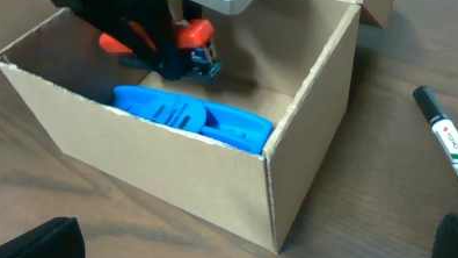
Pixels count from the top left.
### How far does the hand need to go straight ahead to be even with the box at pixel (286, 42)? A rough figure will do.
approximately 20 cm

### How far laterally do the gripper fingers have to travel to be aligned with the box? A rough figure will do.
right 2 cm

